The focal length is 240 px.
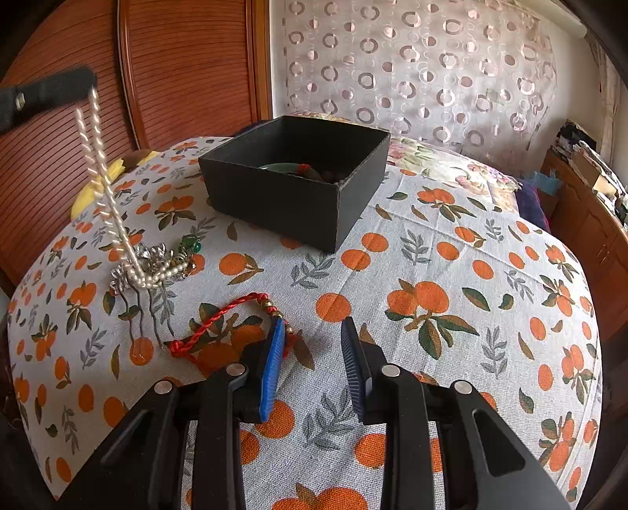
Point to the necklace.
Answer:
[102,169]

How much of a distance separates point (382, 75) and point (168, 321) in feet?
6.758

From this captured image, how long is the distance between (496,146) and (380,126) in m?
0.997

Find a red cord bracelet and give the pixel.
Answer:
[214, 319]

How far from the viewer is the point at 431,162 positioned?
0.907 m

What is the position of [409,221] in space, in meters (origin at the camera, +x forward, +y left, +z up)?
(0.198, -0.084, 0.037)

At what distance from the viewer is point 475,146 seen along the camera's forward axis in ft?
4.670

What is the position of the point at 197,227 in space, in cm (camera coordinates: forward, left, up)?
(19.6, 10.3, 3.3)

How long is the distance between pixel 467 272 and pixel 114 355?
26.5 centimetres

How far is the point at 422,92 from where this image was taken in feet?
4.445

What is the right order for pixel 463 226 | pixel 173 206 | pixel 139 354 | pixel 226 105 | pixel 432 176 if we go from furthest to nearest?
1. pixel 226 105
2. pixel 432 176
3. pixel 173 206
4. pixel 463 226
5. pixel 139 354

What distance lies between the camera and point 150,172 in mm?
293

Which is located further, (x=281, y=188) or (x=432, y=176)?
(x=432, y=176)

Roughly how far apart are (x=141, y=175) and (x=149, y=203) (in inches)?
4.52

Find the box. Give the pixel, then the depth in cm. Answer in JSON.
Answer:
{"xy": [298, 184], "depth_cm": 14.0}

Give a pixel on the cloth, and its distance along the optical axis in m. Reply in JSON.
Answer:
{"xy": [432, 243], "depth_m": 0.180}

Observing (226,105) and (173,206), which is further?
(226,105)

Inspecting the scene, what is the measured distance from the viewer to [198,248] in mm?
178

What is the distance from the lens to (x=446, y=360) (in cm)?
11.7

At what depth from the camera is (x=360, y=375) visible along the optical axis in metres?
0.076

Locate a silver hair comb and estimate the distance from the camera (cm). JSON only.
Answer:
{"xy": [149, 267], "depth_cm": 15.5}

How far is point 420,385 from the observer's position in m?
0.066
